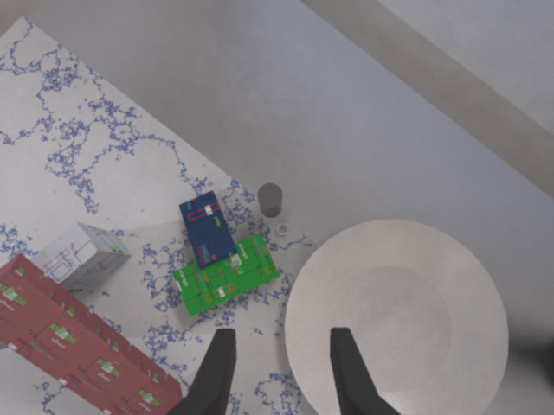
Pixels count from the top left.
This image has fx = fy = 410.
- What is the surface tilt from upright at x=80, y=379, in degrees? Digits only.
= 58
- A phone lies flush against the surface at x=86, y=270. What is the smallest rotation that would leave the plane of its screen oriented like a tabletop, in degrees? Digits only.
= 90
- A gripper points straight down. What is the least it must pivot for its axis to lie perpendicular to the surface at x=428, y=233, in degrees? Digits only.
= 25
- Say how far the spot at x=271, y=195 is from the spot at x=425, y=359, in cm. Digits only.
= 23.2
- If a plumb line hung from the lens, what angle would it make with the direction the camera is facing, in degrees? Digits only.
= 10
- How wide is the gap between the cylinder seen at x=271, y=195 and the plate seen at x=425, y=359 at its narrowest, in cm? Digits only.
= 5.6
